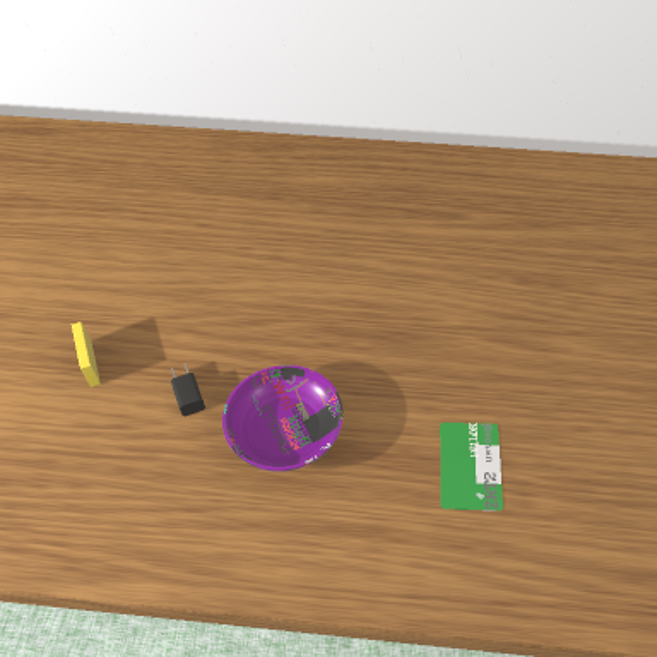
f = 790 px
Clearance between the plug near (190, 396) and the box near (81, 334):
7 cm
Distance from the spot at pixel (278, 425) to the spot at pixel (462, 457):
17 cm
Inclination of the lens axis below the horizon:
53 deg
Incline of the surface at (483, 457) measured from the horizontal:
0 deg
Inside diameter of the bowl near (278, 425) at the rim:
10 cm
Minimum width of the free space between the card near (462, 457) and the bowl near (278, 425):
9 cm
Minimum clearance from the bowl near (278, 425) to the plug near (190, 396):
3 cm
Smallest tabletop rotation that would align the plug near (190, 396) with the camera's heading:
17 deg
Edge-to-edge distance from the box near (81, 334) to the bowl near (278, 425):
14 cm
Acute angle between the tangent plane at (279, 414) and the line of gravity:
90 deg
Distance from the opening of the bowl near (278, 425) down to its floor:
2 cm
